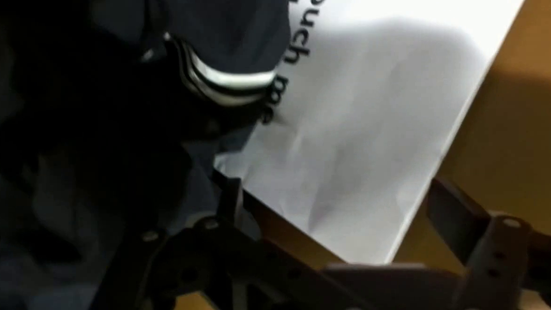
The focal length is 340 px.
Please compare the spot at x=517, y=241 and the spot at x=445, y=52 and say which is nearer to the camera.
The spot at x=517, y=241.
Along the viewing direction, how far away is the printed white sheet at x=369, y=128? Report lengths in cm.
22.2 centimetres.
I want to know how far the striped cuff at x=236, y=68 is from the camera. Report lengths in cm.
21.8 centimetres.
From where this photo was taken, how far away is the spot at x=189, y=177? Report lengths in cm.
21.9 centimetres.
Report the point-to-point distance between the spot at x=517, y=241 and the striped cuff at x=236, y=68. Report lengths in cm.
17.1 centimetres.
Camera distance of the spot at x=238, y=71? Report lengths in cm.
22.2 centimetres.
